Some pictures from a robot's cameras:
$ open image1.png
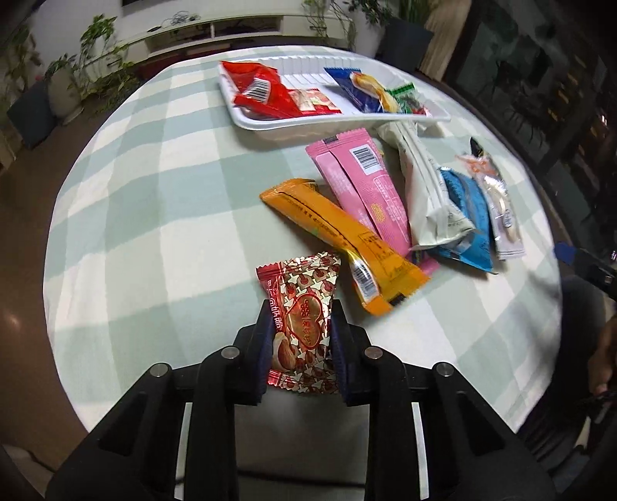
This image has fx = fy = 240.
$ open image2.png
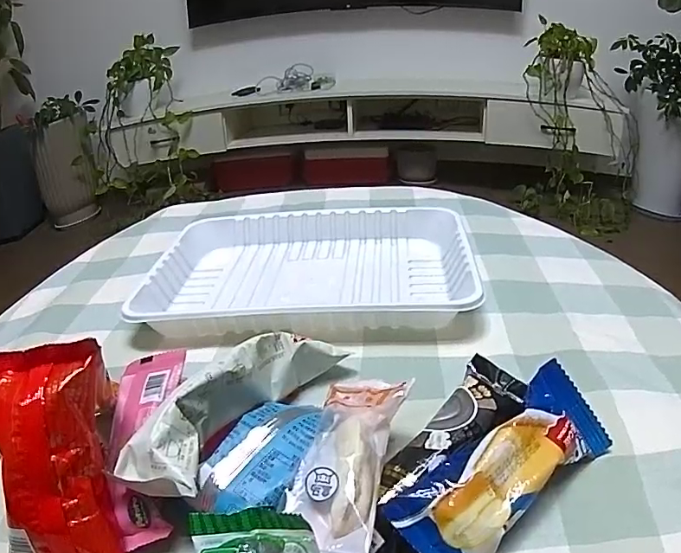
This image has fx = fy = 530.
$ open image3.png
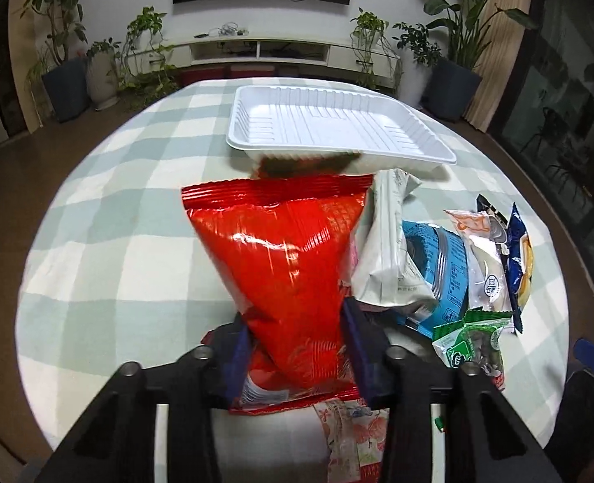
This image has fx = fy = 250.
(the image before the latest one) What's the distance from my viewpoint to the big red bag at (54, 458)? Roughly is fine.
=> Roughly 21 cm.
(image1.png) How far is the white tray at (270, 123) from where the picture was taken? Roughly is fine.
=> Somewhere near 20 cm.
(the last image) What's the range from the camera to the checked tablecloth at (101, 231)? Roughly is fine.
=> 20 cm.
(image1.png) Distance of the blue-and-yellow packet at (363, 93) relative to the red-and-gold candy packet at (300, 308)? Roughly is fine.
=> ~30 cm
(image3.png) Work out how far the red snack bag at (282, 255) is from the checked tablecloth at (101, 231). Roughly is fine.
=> Roughly 21 cm in a straight line.
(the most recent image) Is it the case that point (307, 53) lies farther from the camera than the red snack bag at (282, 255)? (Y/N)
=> Y
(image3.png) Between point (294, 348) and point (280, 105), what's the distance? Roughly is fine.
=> Around 41 cm, point to point.
